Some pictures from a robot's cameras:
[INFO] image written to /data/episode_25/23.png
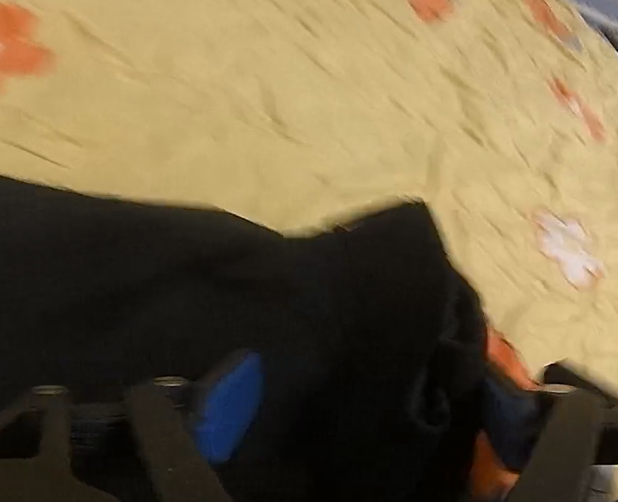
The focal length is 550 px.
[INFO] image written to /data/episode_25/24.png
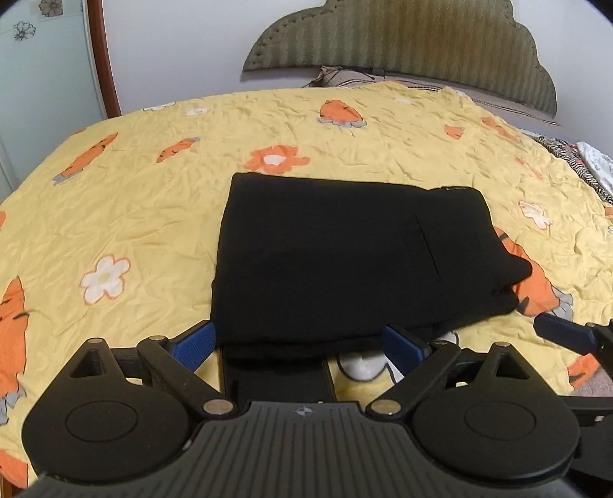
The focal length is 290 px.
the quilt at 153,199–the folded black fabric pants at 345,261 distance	26.5 centimeters.
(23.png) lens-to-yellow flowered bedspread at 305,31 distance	37.5 centimeters.
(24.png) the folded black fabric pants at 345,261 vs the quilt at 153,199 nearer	The folded black fabric pants.
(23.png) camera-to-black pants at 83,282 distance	16.8 centimeters.
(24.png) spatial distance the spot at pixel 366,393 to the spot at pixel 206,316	13.4 centimeters.
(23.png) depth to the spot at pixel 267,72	33.3 centimeters.
